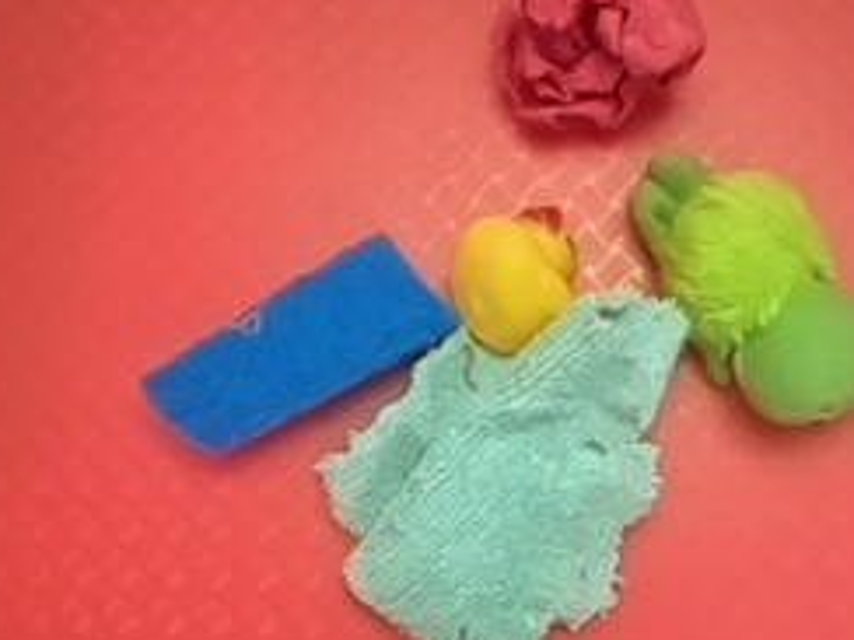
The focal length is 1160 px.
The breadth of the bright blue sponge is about 2.7 cm.
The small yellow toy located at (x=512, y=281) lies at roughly 25.9 cm from the camera.
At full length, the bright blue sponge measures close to 6.9 cm.
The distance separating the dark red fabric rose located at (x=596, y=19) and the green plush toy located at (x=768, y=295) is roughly 7.4 cm.
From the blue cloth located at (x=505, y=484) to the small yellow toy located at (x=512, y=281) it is 4.5 cm.
